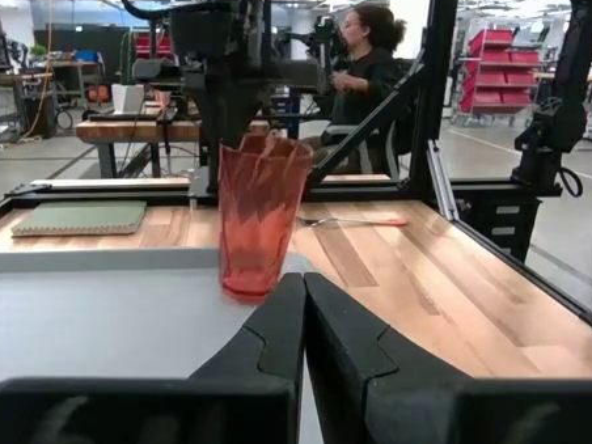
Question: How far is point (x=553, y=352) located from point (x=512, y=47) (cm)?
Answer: 515 centimeters

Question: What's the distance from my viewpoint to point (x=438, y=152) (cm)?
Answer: 73 centimeters

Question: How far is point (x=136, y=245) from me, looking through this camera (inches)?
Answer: 23 inches

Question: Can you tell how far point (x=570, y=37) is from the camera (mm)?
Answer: 674 millimeters

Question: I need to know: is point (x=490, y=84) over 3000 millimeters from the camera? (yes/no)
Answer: yes

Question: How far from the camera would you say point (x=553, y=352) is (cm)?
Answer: 39 centimeters

